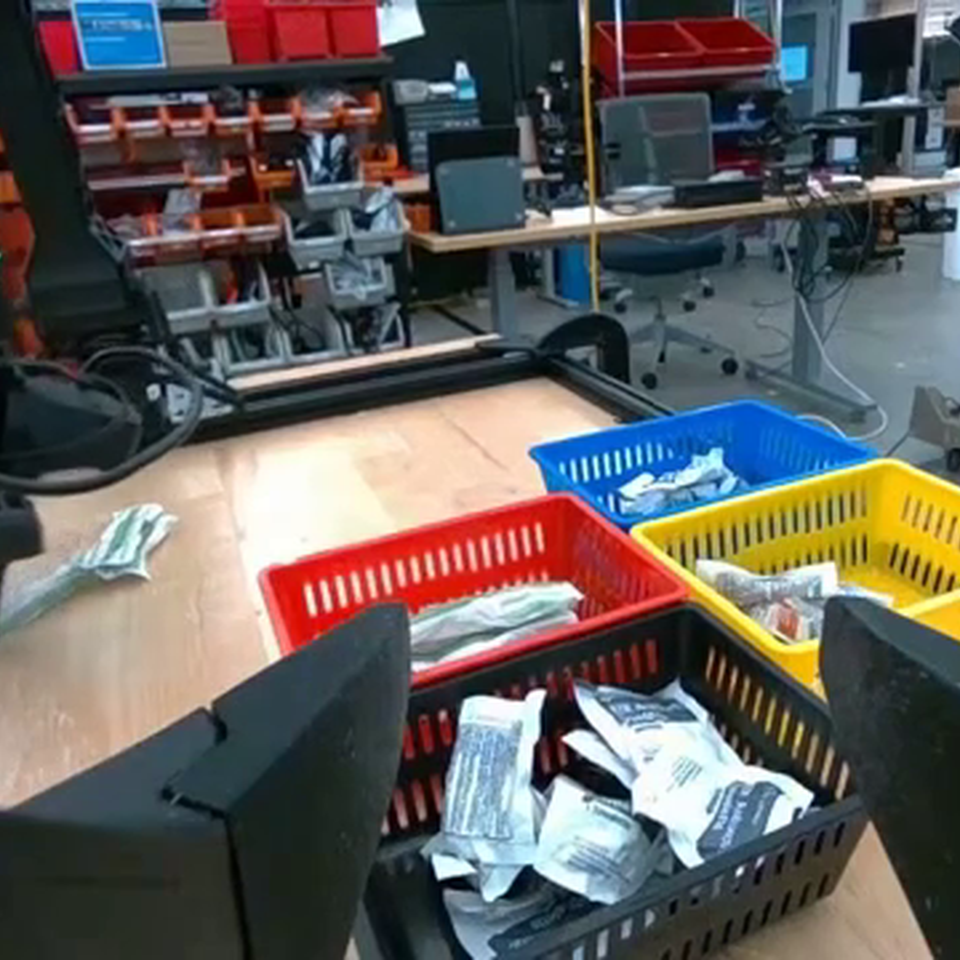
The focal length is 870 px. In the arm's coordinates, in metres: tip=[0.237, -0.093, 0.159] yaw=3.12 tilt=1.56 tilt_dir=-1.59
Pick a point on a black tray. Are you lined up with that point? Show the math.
Black tray: pixel (718, 902)
Where the gripper would land, going straight down: below the image
Offset right in the image ≈ 0.031 m
Offset up in the image ≈ 0.087 m
Image right, in the arm's axes = (cos(yaw), sin(yaw)) = (cos(3.12), sin(3.12)) = (-1.000, 0.022)
Image up, in the arm's axes = (-sin(yaw), cos(yaw)) = (-0.022, -1.000)
Move = offset right × image right + offset up × image up = 0.031 × (-1.000, 0.022) + 0.087 × (-0.022, -1.000) = (-0.033, -0.086) m
New position = tip + move = (0.237, -0.093) + (-0.033, -0.086) = (0.204, -0.179) m
Distance to move = √((-0.033)² + (-0.086)²) = 0.092 m
Lined up (within 0.02 m)? 0.092 ≥ 0.02, so no
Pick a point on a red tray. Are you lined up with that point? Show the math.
Red tray: pixel (534, 542)
Where the gripper would land, going straight down: below the image
Offset right in the image ≈ -0.018 m
Offset up in the image ≈ 0.289 m
Image right, in the arm's axes = (cos(yaw), sin(yaw)) = (cos(3.12), sin(3.12)) = (-1.000, 0.022)
Image up, in the arm's axes = (-sin(yaw), cos(yaw)) = (-0.022, -1.000)
Move = offset right × image right + offset up × image up = -0.018 × (-1.000, 0.022) + 0.289 × (-0.022, -1.000) = (0.012, -0.289) m
New position = tip + move = (0.237, -0.093) + (0.012, -0.289) = (0.249, -0.382) m
Distance to move = √(0.012² + (-0.289)²) = 0.289 m
Lined up (within 0.02 m)? 0.289 ≥ 0.02, so no
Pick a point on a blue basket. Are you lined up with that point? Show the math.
Blue basket: pixel (777, 449)
Where the gripper would land, going straight down: below the image
Offset right in the image ≈ 0.124 m
Offset up in the image ≈ 0.383 m
Image right, in the arm's axes = (cos(yaw), sin(yaw)) = (cos(3.12), sin(3.12)) = (-1.000, 0.022)
Image up, in the arm's axes = (-sin(yaw), cos(yaw)) = (-0.022, -1.000)
Move = offset right × image right + offset up × image up = 0.124 × (-1.000, 0.022) + 0.383 × (-0.022, -1.000) = (-0.132, -0.380) m
New position = tip + move = (0.237, -0.093) + (-0.132, -0.380) = (0.105, -0.473) m
Distance to move = √((-0.132)² + (-0.380)²) = 0.402 m
Lined up (within 0.02 m)? 0.402 ≥ 0.02, so no
